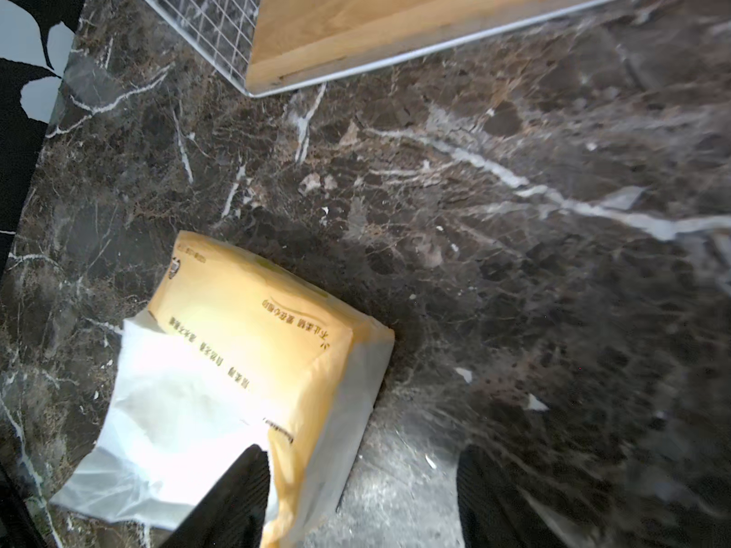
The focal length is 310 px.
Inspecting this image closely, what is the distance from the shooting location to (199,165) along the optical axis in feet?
0.820

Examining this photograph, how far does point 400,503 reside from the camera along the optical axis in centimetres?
13.8

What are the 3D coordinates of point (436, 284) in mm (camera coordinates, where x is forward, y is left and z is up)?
(150, -34, -5)

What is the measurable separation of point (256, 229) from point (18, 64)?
511 millimetres

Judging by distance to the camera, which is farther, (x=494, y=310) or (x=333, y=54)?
(x=333, y=54)

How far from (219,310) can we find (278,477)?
2.70 inches

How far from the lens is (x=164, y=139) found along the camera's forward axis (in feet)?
0.922

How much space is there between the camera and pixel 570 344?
0.403 ft

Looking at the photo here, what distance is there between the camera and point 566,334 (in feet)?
0.406

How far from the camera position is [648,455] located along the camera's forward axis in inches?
4.23

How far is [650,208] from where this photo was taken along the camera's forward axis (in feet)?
0.393

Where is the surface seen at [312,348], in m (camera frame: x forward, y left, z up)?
(0.114, 0.020, -0.026)

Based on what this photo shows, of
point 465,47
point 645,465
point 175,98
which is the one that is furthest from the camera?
point 175,98

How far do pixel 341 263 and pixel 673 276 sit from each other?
0.458 ft

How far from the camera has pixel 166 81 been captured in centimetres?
29.7

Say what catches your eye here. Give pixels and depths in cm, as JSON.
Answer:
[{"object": "pale yellow tissue pack", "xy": [247, 361], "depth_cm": 12.3}]

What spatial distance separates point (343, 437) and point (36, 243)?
0.482 metres

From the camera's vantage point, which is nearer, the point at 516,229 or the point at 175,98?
the point at 516,229
